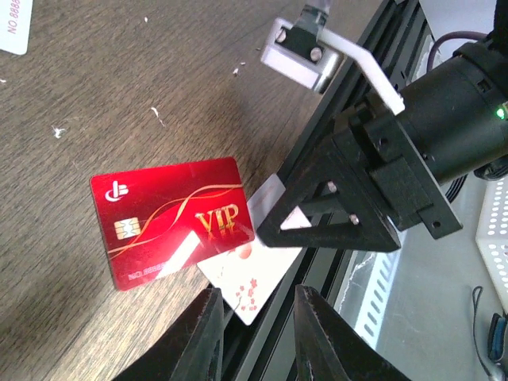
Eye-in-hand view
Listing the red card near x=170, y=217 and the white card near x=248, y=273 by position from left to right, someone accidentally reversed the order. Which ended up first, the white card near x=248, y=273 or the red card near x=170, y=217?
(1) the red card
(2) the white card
2
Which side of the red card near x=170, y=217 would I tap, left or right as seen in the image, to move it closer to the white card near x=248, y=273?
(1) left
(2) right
1
